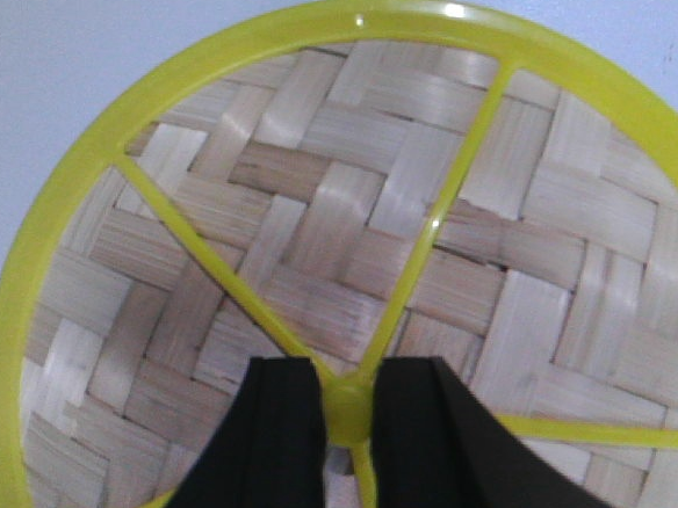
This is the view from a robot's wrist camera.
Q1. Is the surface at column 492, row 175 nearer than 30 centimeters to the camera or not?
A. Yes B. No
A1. A

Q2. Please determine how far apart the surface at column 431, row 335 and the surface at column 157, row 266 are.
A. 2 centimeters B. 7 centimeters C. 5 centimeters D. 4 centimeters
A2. B

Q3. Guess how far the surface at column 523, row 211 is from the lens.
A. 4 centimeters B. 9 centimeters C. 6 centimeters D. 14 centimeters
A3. D

